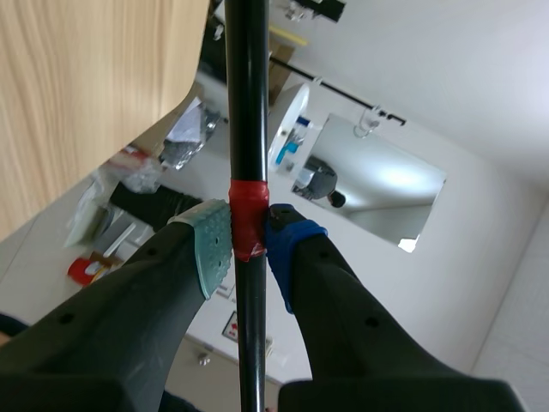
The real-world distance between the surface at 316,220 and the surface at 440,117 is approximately 3.3 feet.
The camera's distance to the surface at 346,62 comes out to 6.6 feet.
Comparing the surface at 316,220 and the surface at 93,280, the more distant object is the surface at 316,220.
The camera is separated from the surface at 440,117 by 6.8 feet.
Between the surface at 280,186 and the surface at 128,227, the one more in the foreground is the surface at 128,227.
